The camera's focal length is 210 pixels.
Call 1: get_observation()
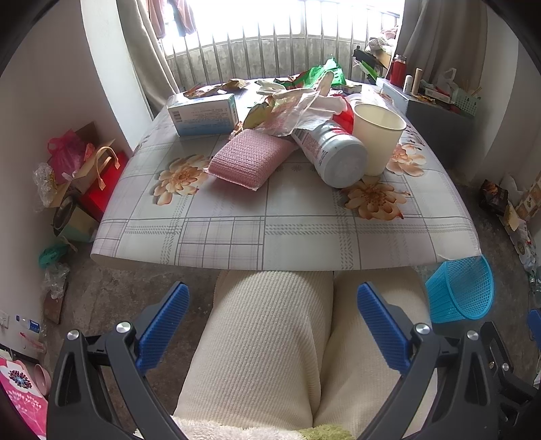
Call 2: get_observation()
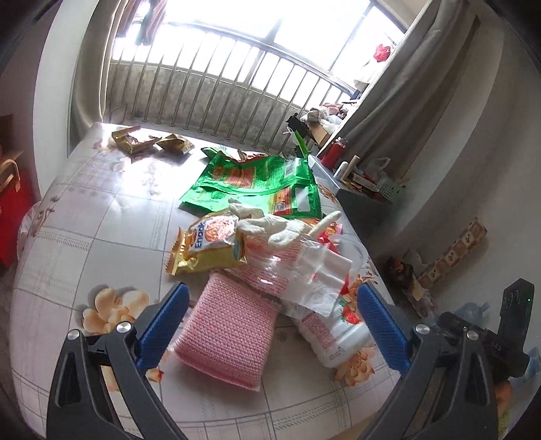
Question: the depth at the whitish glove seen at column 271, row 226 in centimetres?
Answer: 23.7 cm

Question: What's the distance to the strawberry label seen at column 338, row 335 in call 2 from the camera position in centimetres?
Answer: 17.9 cm

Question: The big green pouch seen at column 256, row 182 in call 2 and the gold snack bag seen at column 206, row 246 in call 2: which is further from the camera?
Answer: the big green pouch

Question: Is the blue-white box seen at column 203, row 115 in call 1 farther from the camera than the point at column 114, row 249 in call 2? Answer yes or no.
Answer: yes

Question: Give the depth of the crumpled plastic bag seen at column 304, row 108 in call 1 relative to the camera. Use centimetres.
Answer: 24.4 cm

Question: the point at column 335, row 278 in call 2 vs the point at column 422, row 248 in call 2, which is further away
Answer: the point at column 422, row 248 in call 2

